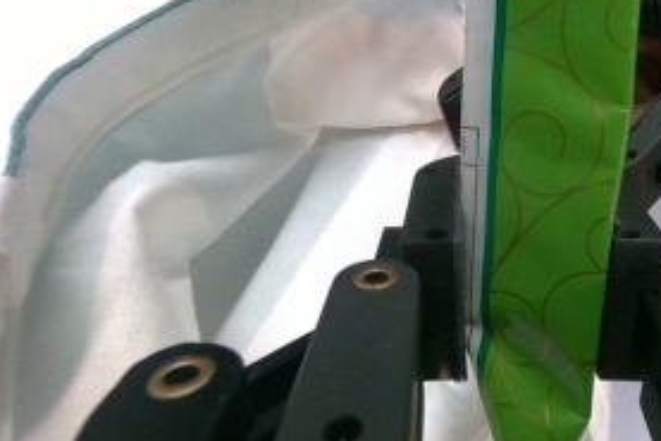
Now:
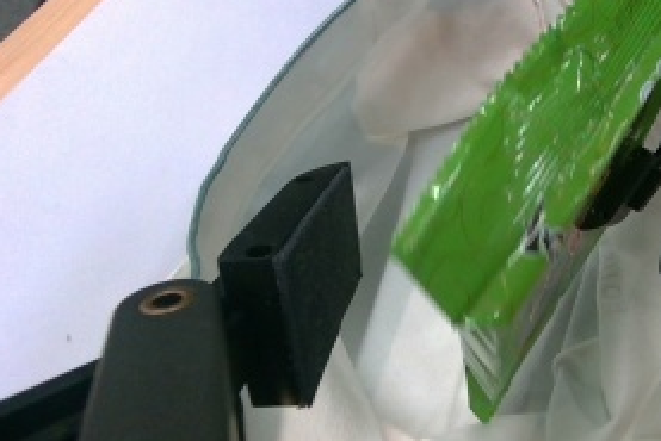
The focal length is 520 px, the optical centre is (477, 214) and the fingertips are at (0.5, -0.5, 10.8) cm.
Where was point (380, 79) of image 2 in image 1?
[297, 62]
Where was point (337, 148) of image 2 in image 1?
[236, 120]
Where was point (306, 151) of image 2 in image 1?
[197, 104]
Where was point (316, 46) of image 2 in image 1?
out of view
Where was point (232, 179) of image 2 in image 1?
[96, 88]
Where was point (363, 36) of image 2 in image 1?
[284, 5]
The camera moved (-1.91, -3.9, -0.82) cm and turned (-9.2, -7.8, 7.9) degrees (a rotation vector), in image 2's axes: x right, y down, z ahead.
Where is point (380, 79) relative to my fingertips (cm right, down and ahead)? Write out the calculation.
In image 1: (297, 62)
Lens distortion: small
Without the rotation = (297, 62) rotated by (9.2, 7.8, -7.9) degrees = (340, -3)
Disparity in y = -3 − 79 = -82 px
Pixels from centre = -3 − 214 = -217 px
Depth = (focal length × move down − pixels from centre × move ahead) ÷ disparity = (520 × (-3.9) − (-217) × (-0.82)) ÷ (-82) = (-2028 − 177.94) ÷ (-82) = -2205.94 ÷ (-82) = 26.9 cm
Right of the camera = (x − centre x) × depth ÷ focal length = (380 − 477) × 26.9 ÷ 520 = -5.0 cm
Down from the camera = (y − centre y) × depth ÷ focal length = (79 − 214) × 26.9 ÷ 520 = -7.0 cm
Offset = (right, down, depth) − fingertips = (-5.0, -7.0, 26.9) − (0.5, -0.5, 10.8) = (-5.5, -6.5, 16.1) cm
Between the fingers? no
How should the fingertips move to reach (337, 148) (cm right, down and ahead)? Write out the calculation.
In image 1: (236, 120)
Lens distortion: small
Without the rotation = (236, 120) rotated by (9.2, 7.8, -7.9) degrees = (294, 68)
Disparity in y = 68 − 148 = -80 px
Pixels from centre = 68 − 214 = -146 px
Depth = (focal length × move down − pixels from centre × move ahead) ÷ disparity = (520 × (-3.9) − (-146) × (-0.82)) ÷ (-80) = (-2028 − 119.72) ÷ (-80) = -2147.72 ÷ (-80) = 26.8 cm
Right of the camera = (x − centre x) × depth ÷ focal length = (337 − 477) × 26.8 ÷ 520 = -7.2 cm
Down from the camera = (y − centre y) × depth ÷ focal length = (148 − 214) × 26.8 ÷ 520 = -3.4 cm
Offset = (right, down, depth) − fingertips = (-7.2, -3.4, 26.8) − (0.5, -0.5, 10.8) = (-7.7, -2.9, 16.0) cm
Between the fingers? no
